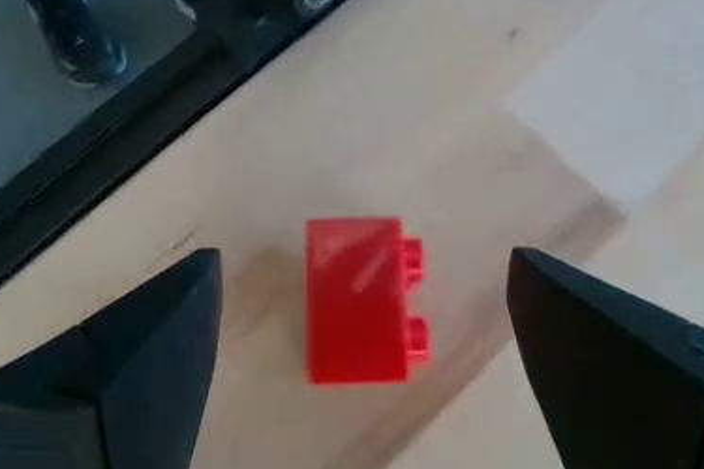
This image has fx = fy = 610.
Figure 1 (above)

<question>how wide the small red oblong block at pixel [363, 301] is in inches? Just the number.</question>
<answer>0.8</answer>
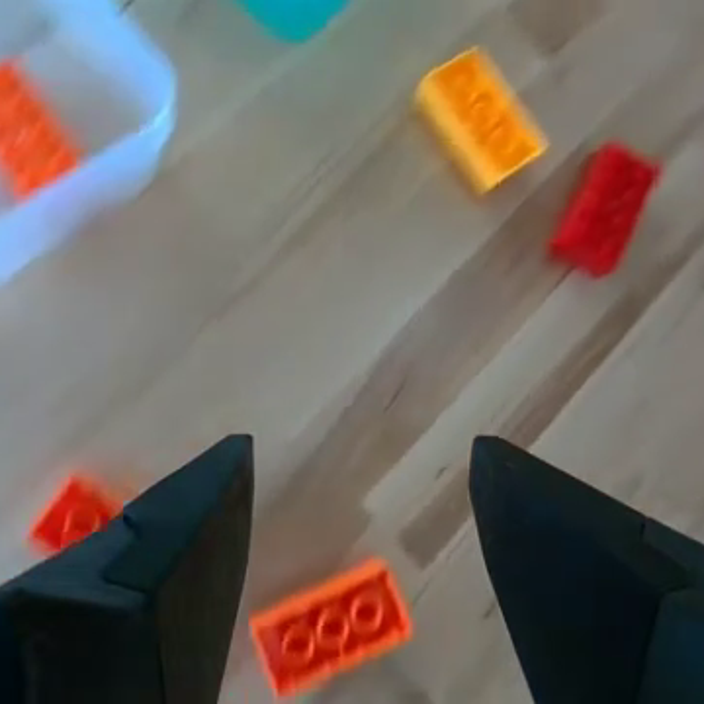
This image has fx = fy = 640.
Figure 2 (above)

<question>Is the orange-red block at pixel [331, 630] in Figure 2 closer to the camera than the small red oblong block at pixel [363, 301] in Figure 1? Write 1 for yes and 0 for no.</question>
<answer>0</answer>
